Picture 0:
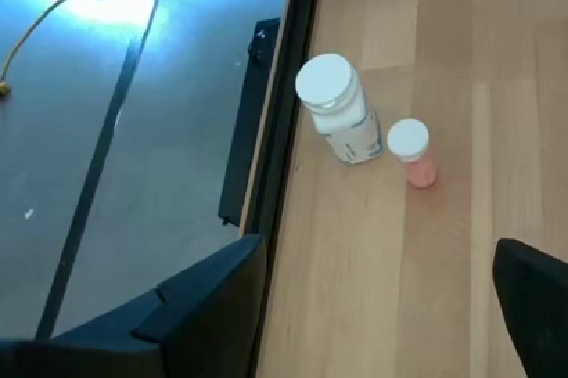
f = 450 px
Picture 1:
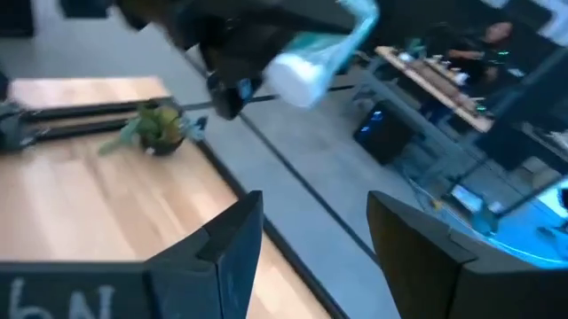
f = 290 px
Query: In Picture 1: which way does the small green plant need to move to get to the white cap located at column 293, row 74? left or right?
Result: right
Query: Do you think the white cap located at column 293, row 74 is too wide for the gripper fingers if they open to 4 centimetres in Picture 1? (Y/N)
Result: N
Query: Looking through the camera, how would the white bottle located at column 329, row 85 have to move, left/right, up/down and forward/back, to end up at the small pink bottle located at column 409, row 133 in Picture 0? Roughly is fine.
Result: right 5 centimetres, down 3 centimetres and back 1 centimetre
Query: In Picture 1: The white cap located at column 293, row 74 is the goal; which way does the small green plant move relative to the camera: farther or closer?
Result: closer
